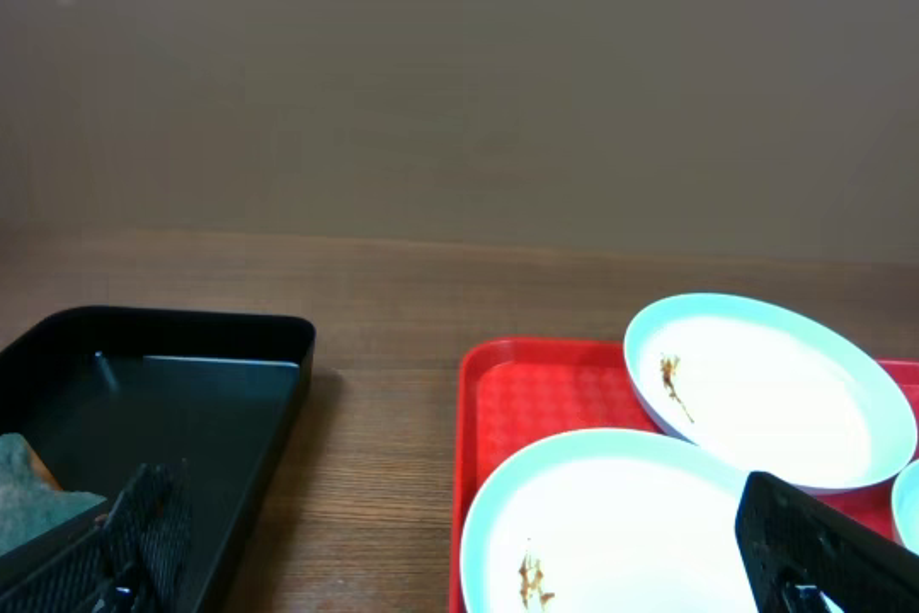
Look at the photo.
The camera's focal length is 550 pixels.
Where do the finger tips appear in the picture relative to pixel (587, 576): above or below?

Above.

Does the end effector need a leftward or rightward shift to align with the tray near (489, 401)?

Right.

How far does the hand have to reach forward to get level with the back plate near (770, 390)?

10.3 inches.

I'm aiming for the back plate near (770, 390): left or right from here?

Right.

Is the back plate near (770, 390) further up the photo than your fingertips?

Yes.

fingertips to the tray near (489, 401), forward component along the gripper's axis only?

9.6 inches.

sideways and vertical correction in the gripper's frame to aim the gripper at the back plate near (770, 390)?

Right by 8.8 inches and down by 6.2 inches.

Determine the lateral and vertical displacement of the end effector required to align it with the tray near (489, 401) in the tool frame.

Right by 0.7 inches and down by 6.0 inches.

